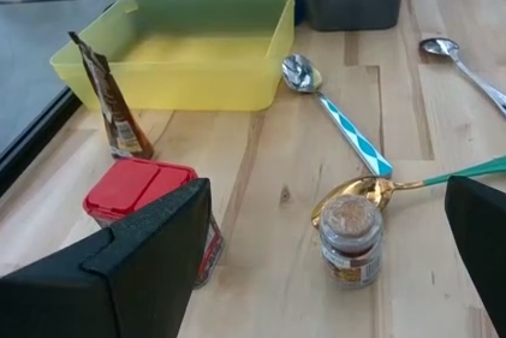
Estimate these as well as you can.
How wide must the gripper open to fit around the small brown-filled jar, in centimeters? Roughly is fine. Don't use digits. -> four centimetres
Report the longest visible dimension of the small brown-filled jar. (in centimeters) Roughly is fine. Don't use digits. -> six centimetres
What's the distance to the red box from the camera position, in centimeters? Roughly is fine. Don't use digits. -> twenty-five centimetres
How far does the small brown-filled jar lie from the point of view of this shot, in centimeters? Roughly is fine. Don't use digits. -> twenty-four centimetres
